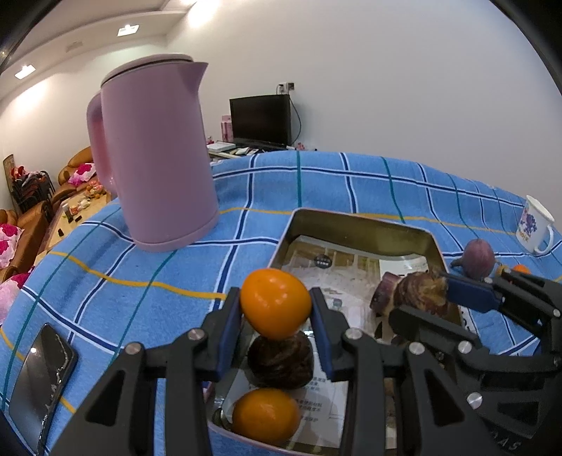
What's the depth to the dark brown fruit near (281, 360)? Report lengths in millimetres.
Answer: Around 112 mm
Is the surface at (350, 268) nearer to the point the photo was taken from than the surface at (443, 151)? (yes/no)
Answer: Yes
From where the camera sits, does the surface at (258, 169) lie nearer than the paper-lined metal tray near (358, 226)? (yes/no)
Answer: No
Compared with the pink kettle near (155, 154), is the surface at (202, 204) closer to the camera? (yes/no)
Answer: No
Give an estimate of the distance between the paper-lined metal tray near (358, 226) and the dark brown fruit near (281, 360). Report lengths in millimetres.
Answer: Around 152 mm
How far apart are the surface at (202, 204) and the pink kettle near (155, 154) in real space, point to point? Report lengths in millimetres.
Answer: Around 89 mm
